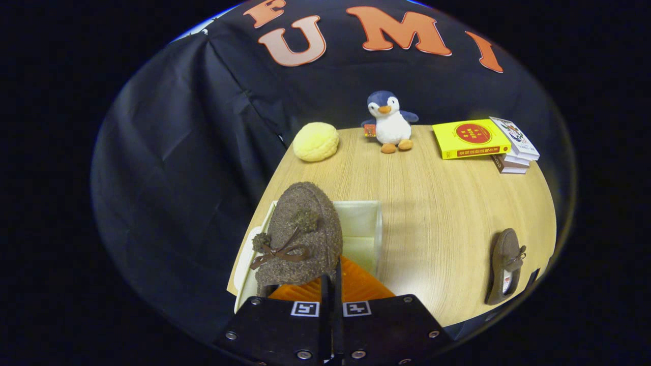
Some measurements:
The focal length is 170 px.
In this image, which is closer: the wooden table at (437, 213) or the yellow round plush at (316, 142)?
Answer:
The wooden table.
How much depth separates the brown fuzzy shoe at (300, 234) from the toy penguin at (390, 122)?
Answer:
Approx. 32.7 centimetres.
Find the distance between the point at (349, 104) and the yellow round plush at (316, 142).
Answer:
Approx. 34.9 centimetres.
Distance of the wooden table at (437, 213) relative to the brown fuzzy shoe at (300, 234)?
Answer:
Approx. 35.4 centimetres.
